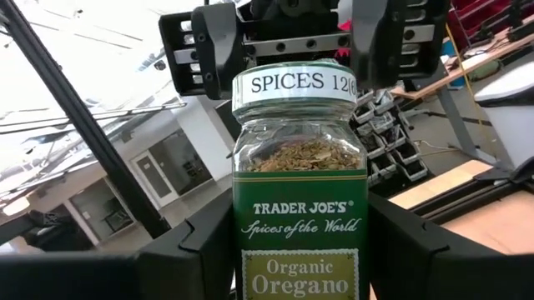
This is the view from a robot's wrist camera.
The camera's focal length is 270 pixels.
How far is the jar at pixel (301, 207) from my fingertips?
approx. 1.2 inches
